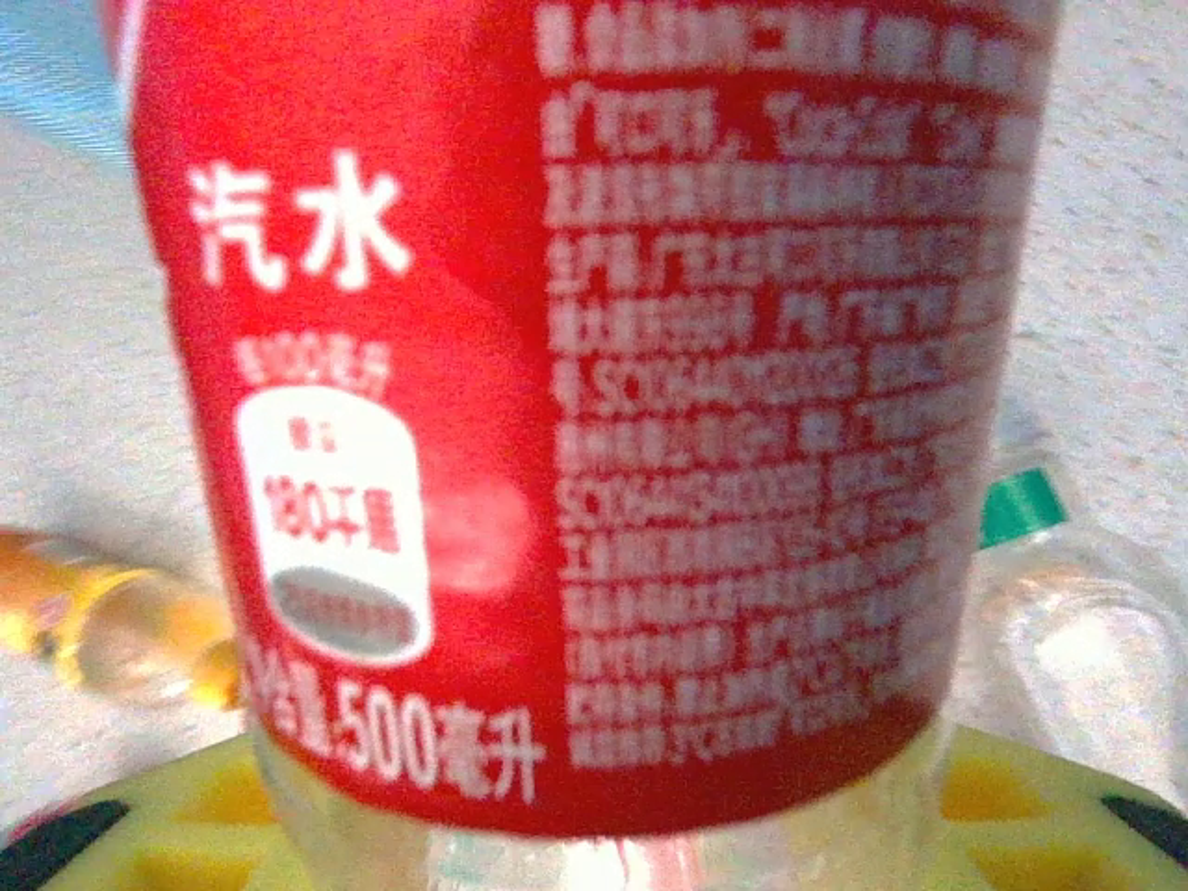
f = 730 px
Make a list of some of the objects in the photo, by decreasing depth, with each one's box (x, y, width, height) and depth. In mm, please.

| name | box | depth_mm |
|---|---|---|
| clear plastic bottle | [0, 529, 238, 180] | 354 |
| clear plastic bottle | [952, 416, 236, 391] | 217 |

